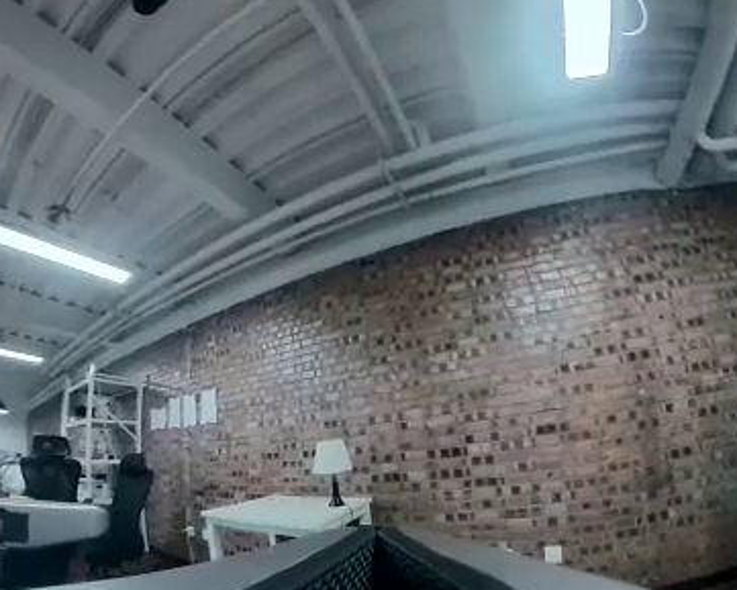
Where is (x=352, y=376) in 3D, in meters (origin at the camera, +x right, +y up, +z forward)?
(-0.108, -0.520, 1.931)

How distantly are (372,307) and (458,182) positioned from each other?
965 mm

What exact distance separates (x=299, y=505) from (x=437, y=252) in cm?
180.1

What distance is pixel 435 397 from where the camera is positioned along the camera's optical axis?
1661 mm

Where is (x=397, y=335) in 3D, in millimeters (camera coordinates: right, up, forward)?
(179, -251, 1916)

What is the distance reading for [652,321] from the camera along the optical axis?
132.6 centimetres

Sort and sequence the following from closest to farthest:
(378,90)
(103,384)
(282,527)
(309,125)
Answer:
(282,527) → (378,90) → (309,125) → (103,384)

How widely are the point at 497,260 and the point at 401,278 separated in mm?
619

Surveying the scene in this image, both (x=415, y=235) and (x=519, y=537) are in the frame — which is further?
(x=415, y=235)

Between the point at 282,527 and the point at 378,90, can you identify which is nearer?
the point at 282,527

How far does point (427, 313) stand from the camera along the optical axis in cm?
189.1

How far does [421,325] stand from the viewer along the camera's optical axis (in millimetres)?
1875

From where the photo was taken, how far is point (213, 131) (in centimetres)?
193.5

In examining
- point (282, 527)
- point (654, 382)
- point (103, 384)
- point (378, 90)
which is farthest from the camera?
point (103, 384)

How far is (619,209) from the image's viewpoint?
1647 millimetres

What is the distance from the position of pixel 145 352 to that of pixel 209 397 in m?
1.501

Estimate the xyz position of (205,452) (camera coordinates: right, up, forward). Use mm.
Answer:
(-1445, -1287, 2247)

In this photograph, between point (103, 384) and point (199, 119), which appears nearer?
point (199, 119)

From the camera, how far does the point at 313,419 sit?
1.930 m

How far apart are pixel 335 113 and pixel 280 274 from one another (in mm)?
1272

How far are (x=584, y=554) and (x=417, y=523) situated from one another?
3.077 feet

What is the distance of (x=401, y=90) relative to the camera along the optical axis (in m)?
1.787

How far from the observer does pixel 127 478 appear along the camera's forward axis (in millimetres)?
1823
